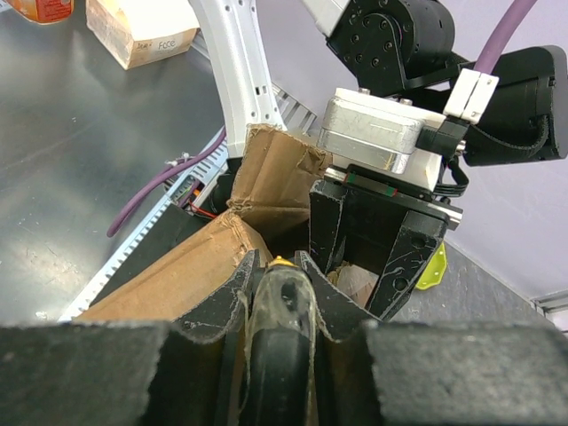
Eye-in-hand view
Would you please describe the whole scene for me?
A wrist or gripper camera looks over a dark, shiny tabletop with an open brown cardboard box in the middle. Black gripper fingers reach in from the bottom, and another robot gripper with a silver and black body is beside the box. A pale box and part of an orange-red container are near the top left, with a pale wall on the right.

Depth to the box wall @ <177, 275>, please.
21.4 centimetres

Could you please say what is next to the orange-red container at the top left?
A pale box with printing on its side is next to it.

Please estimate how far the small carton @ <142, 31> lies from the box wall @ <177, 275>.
43.9 centimetres

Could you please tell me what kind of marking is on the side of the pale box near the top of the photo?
Dark printed lettering

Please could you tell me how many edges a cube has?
Twelve edges

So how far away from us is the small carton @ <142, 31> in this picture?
50.0 centimetres

